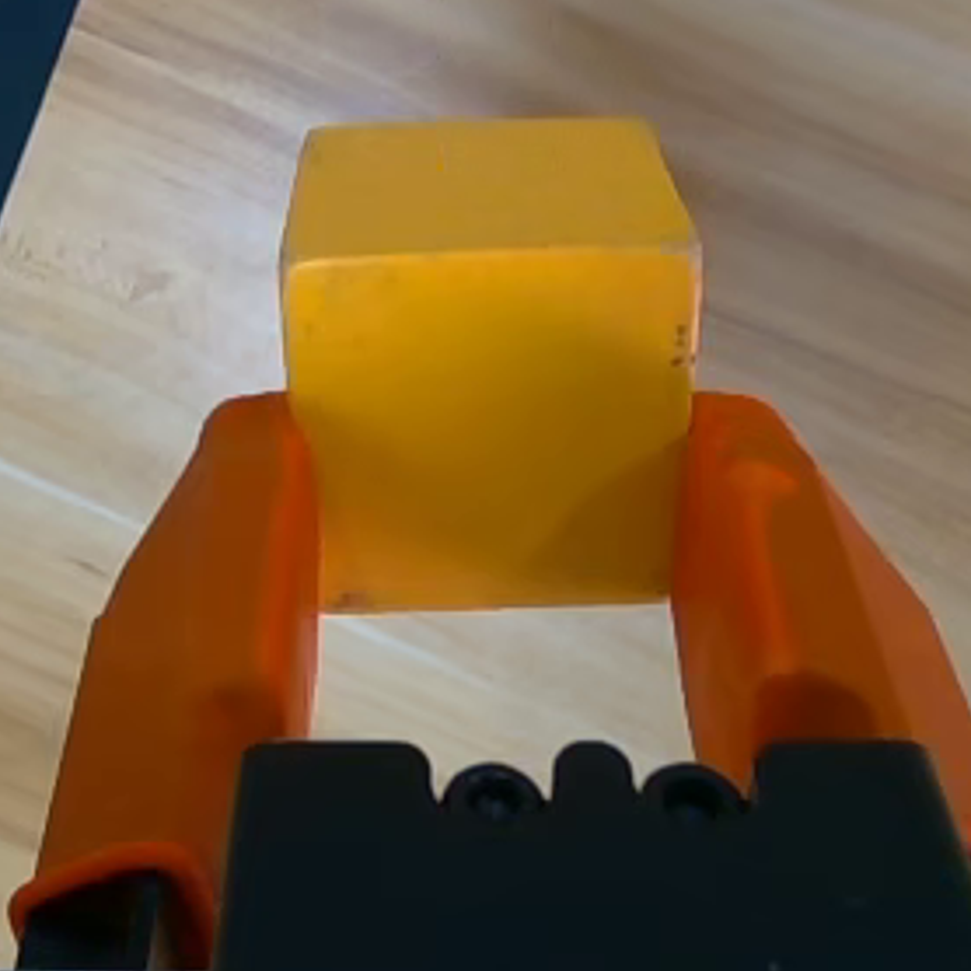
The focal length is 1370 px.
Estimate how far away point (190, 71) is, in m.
0.28
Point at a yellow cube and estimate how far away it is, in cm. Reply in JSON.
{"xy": [487, 277], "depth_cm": 12.9}
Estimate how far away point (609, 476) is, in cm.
13.9
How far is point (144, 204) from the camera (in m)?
0.29
